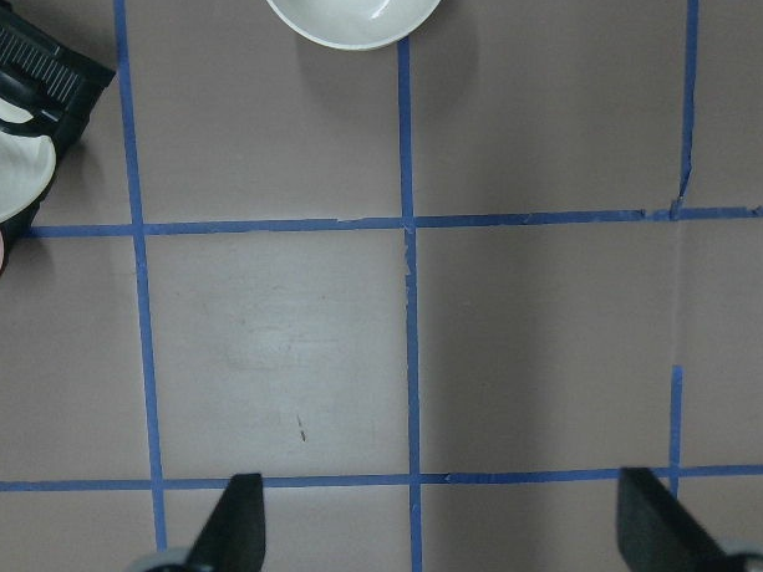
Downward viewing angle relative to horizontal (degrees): 82
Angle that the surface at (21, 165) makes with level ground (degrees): 31
